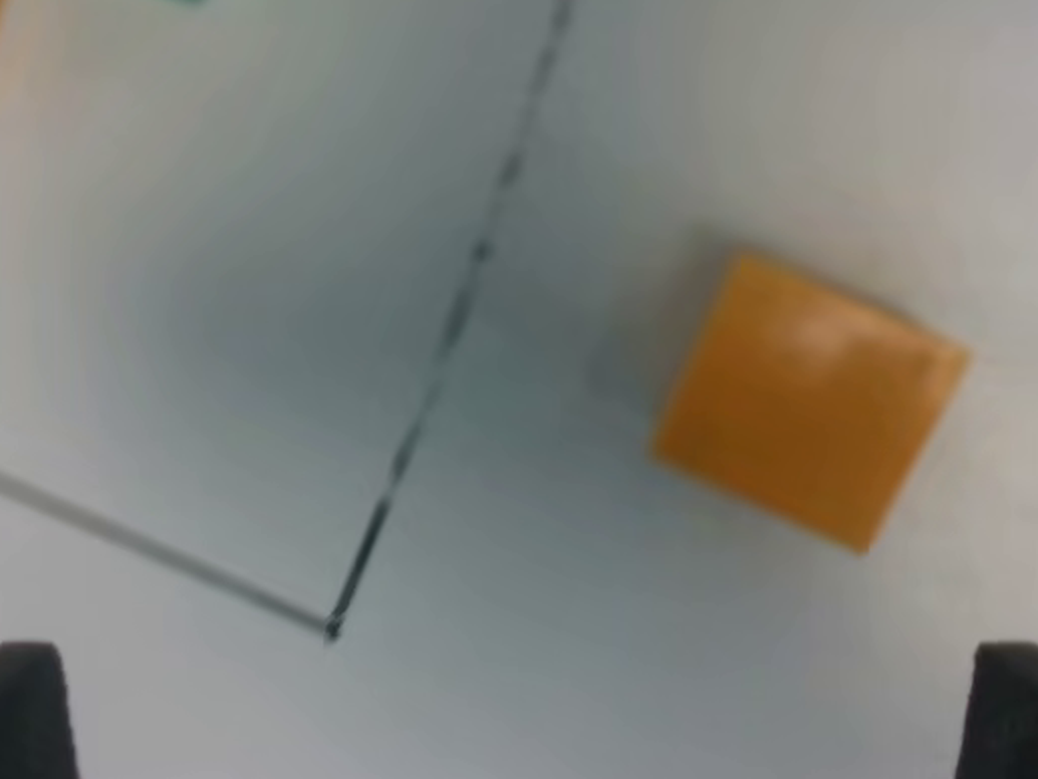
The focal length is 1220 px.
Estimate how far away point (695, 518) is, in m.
0.26
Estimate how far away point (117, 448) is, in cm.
28.2
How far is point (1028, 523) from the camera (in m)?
0.24
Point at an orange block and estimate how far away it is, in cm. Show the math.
Location: (812, 394)
Edge pixels: (696, 350), (919, 453)
Apparent size = sqrt((919 - 696)^2 + (453 - 350)^2) = 246 px
True size: about 4.2 cm
Depth = focal length * true size / apparent size = 1220 * 4.2 / 246 = 20.8 cm
